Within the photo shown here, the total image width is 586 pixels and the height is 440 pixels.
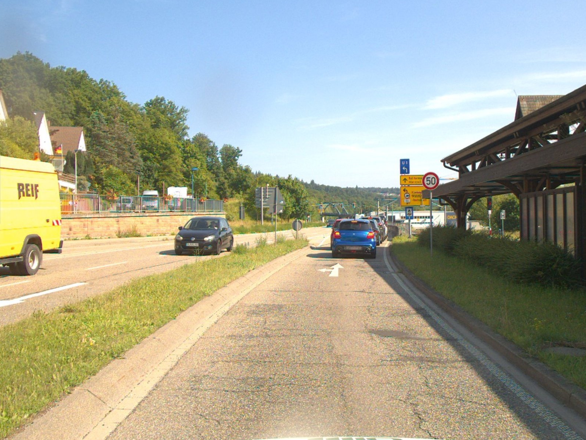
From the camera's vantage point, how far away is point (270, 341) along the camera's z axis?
23.4 feet

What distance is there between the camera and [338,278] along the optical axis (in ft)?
48.2

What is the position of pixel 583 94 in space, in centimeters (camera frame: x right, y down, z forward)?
(726, -300, 1456)

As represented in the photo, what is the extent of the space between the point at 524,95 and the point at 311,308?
62.3ft

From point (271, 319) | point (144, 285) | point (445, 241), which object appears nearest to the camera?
point (271, 319)

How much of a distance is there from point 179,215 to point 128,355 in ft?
127

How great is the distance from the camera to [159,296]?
920 cm

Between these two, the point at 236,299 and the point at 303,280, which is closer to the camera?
the point at 236,299

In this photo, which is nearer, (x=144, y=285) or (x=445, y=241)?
(x=144, y=285)

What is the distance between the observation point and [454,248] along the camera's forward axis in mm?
21247

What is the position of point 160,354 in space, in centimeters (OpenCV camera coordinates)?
(-137, 133, 627)

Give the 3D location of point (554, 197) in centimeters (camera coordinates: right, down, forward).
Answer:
(660, -55, 1470)

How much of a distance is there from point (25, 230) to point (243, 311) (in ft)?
26.1

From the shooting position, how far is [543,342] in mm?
6513

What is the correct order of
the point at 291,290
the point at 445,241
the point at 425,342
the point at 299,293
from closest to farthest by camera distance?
the point at 425,342 < the point at 299,293 < the point at 291,290 < the point at 445,241

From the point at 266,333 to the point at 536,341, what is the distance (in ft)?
10.8

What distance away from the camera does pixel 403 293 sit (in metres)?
11.7

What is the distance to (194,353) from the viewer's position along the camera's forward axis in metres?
6.59

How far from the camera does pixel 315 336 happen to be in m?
7.49

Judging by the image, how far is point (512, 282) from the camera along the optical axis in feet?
40.3

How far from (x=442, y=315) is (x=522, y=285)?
3291 mm

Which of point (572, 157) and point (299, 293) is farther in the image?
point (572, 157)

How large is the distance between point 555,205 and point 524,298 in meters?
5.81
